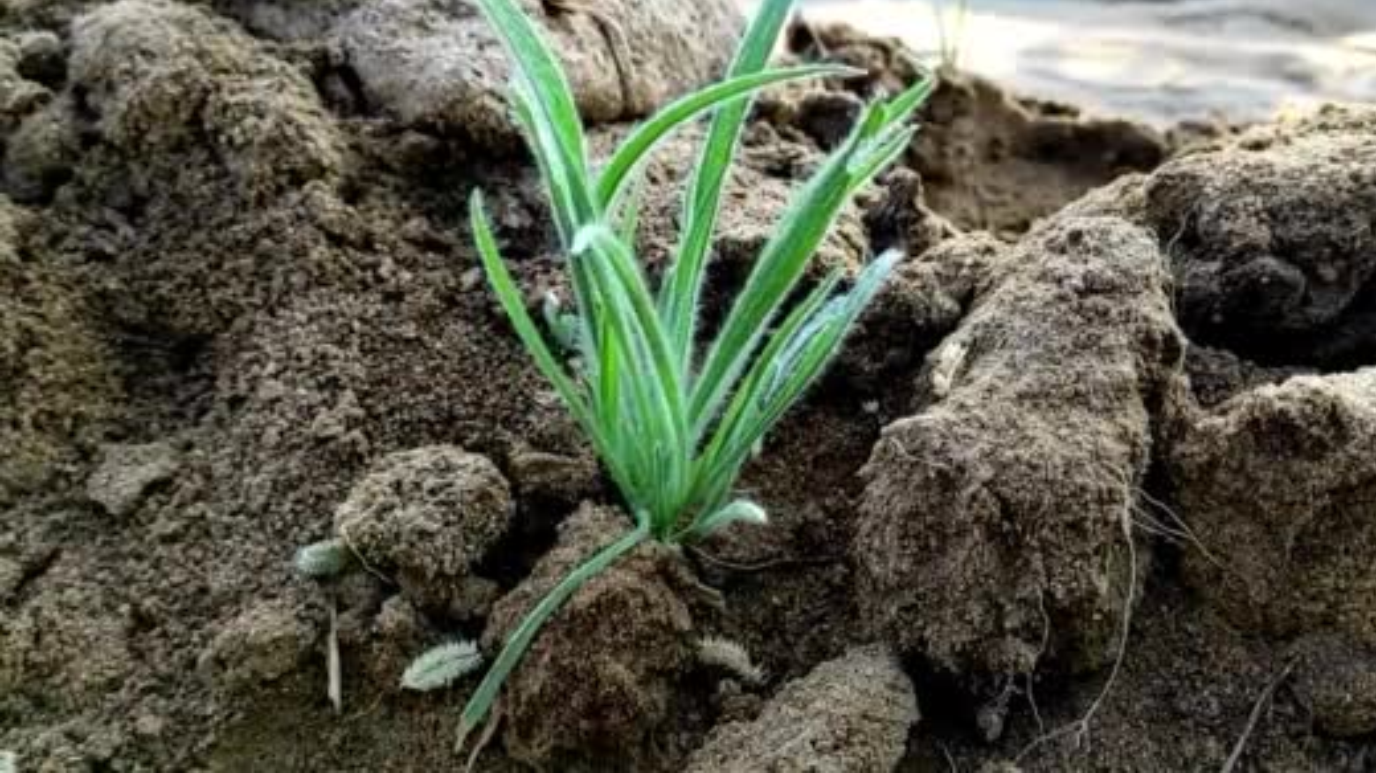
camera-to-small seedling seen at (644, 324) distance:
0.30 m
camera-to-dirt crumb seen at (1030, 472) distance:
0.31 m
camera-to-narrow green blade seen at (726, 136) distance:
0.32 m
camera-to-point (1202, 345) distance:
0.35 m
